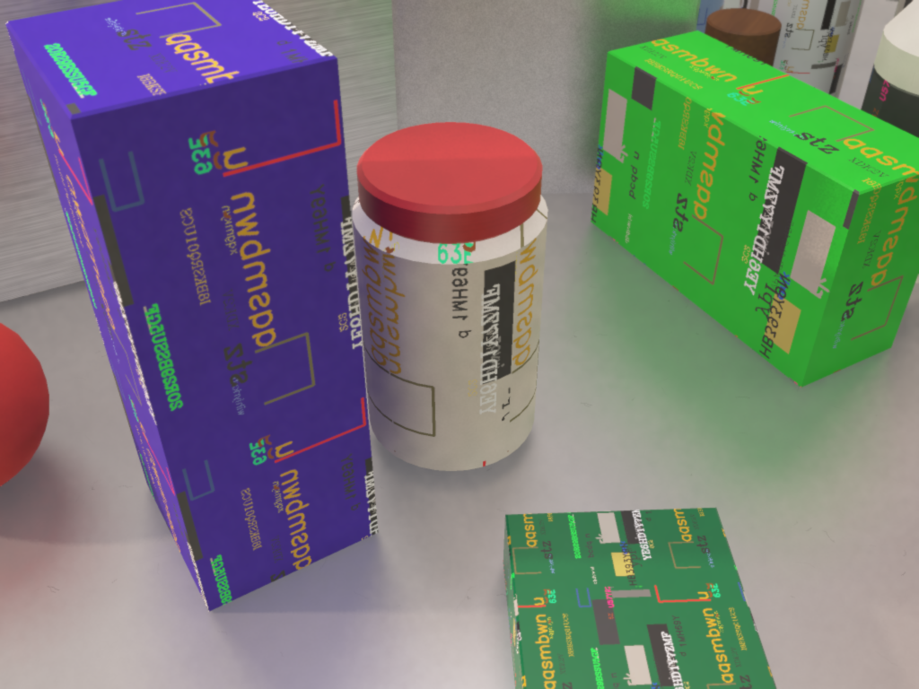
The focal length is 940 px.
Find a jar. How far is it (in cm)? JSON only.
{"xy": [450, 291], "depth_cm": 32.8}
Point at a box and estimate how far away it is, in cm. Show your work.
Location: (760, 200)
Edges: (698, 305), (806, 84)
Size in the image = √((806 - 698)² + (305 - 84)²) = 246 px
Actual size ≈ 11.6 cm
Distance from the camera = focal length · actual size / size in the image = 940 · 11.6 / 246 = 44.3 cm
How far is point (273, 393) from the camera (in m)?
0.298
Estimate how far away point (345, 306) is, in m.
0.295
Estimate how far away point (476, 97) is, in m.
0.531
